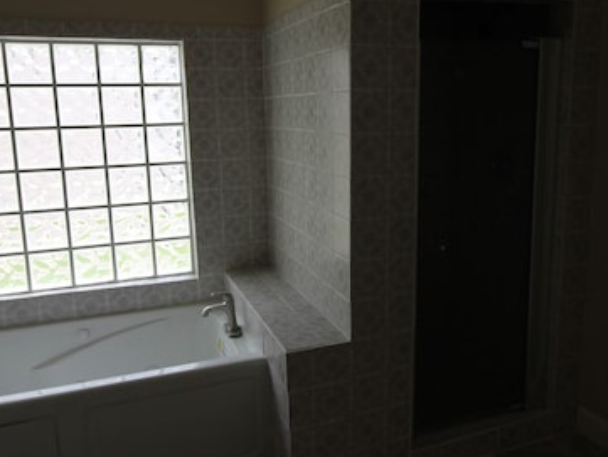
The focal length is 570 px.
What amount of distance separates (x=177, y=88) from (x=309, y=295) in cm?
132

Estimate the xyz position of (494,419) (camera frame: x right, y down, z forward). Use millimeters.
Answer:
(854, 851, 2541)

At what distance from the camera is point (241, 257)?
3193 millimetres

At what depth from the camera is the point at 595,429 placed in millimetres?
2514

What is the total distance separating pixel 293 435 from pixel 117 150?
1717 mm

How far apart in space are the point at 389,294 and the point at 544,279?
2.70 feet

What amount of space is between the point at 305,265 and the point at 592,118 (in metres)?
1.39

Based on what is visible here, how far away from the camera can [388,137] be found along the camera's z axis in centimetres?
205

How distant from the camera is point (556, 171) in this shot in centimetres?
240

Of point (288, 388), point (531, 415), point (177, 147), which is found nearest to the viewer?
point (288, 388)

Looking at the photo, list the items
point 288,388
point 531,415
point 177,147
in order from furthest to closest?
point 177,147
point 531,415
point 288,388

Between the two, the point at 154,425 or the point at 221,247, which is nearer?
the point at 154,425

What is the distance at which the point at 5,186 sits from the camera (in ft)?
9.26

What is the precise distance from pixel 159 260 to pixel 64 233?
50cm

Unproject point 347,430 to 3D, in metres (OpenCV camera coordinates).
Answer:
(0.17, 0.79, 2.24)

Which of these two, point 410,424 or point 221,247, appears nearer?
point 410,424

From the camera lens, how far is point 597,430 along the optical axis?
2.51 meters

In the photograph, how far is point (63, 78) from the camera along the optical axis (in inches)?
111

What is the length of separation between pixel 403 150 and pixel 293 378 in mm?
937

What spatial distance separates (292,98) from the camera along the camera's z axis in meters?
2.61

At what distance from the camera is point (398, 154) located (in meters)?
2.08

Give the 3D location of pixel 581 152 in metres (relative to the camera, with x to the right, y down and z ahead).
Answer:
(1.18, -0.32, 2.36)

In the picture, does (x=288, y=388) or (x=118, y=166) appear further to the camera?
(x=118, y=166)
